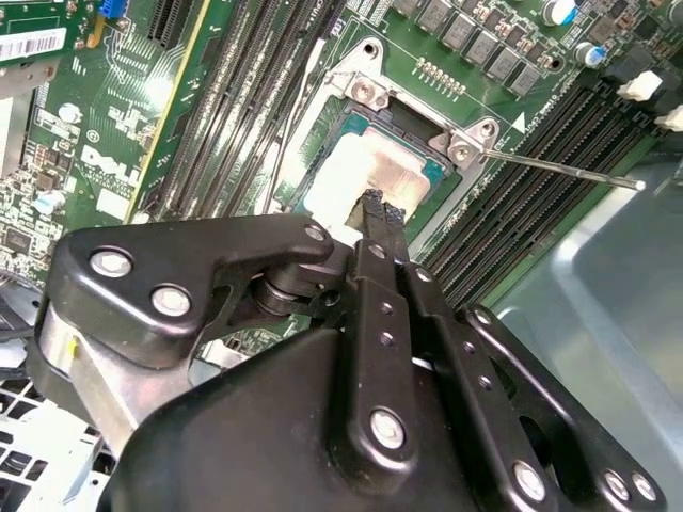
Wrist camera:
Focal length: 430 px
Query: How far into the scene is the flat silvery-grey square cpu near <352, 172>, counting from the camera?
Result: approximately 0.173 m
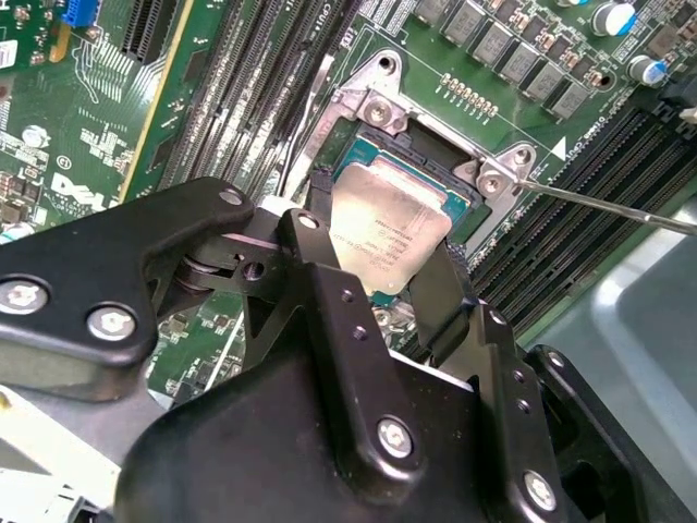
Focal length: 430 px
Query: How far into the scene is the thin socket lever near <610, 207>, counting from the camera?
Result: approximately 0.112 m
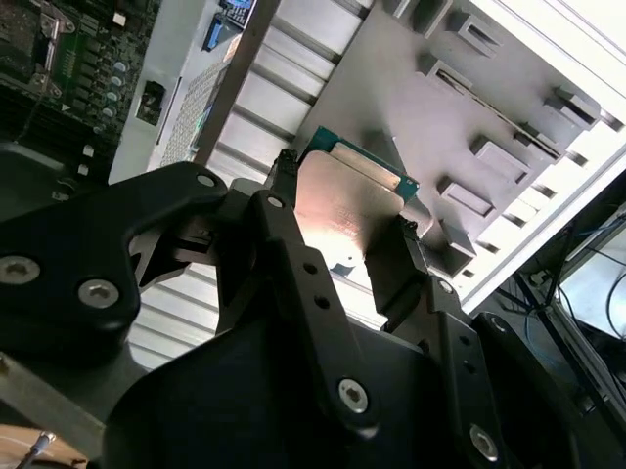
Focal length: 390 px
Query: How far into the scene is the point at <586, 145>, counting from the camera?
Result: approximately 0.358 m
